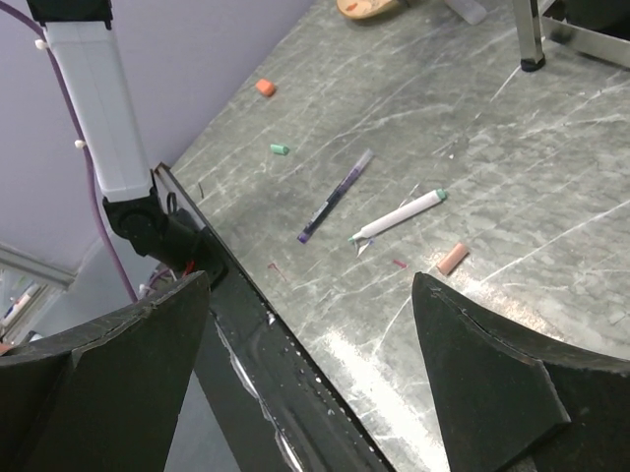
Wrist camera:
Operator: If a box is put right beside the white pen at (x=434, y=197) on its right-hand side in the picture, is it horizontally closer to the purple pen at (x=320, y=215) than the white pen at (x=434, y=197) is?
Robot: no
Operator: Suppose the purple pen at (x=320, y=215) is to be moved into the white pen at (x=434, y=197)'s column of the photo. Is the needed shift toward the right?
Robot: yes
